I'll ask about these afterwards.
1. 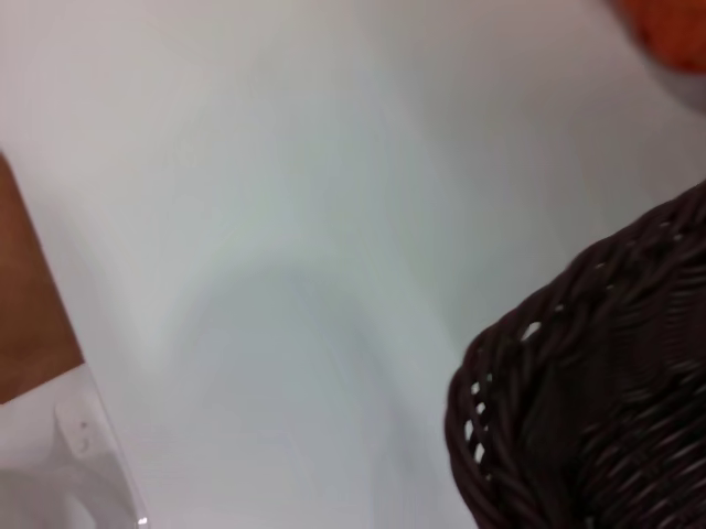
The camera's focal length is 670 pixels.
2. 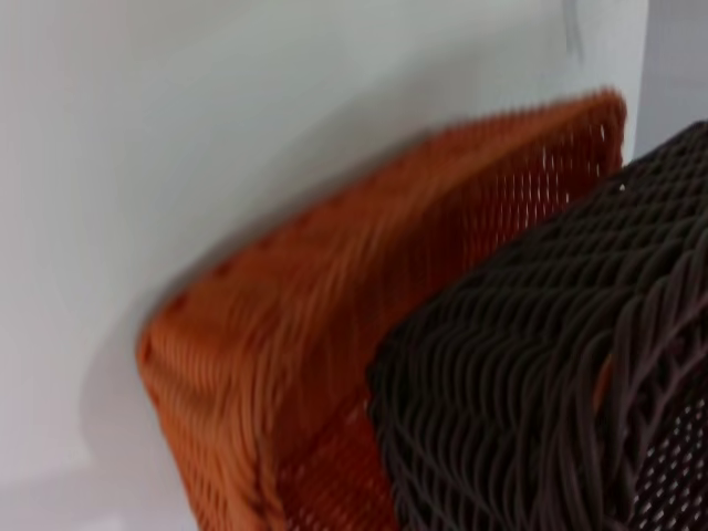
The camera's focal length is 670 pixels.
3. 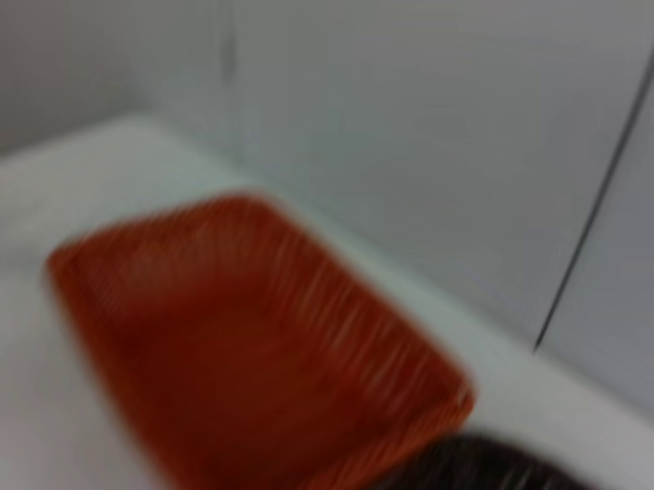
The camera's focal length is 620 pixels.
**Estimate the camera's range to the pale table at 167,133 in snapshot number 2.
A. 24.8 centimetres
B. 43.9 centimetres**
A.

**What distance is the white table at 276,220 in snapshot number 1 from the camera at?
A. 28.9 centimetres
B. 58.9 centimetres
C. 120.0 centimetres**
A.

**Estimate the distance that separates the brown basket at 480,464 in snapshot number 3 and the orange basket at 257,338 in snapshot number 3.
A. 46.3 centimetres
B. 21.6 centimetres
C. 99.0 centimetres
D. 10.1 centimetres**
B.

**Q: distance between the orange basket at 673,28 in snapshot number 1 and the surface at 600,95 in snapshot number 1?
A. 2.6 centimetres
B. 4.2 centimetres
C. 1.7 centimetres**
B.

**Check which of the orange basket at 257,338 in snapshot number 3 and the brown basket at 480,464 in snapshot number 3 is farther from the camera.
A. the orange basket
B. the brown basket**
A.

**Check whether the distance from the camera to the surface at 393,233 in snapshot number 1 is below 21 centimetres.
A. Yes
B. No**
B.

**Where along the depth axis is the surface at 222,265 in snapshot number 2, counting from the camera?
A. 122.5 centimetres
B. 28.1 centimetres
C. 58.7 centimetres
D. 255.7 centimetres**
B.

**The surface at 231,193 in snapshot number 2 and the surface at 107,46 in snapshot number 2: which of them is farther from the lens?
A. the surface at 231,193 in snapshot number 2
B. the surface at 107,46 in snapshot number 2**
A.

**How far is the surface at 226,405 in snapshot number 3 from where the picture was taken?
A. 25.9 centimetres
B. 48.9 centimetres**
B.

